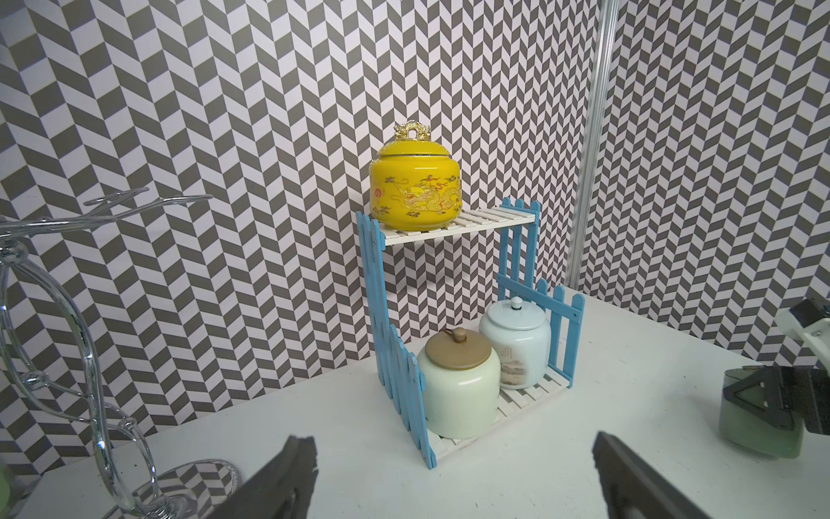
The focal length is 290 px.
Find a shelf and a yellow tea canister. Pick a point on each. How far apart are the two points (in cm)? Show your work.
Shelf: at (490, 217), depth ≈ 49.5 cm
Yellow tea canister: at (416, 193), depth ≈ 36.9 cm
Difference in the image plane ≈ 11.6 cm
Depth difference = 49.5 - 36.9 = 12.6 cm
Straight-line distance = √(difference in the image plane² + depth difference²) = √(11.6² + 12.6²) = 17.1 cm
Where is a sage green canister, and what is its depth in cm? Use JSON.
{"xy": [759, 426], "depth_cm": 36.4}
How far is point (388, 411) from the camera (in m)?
0.486
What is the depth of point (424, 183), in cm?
36.8
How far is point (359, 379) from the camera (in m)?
0.552
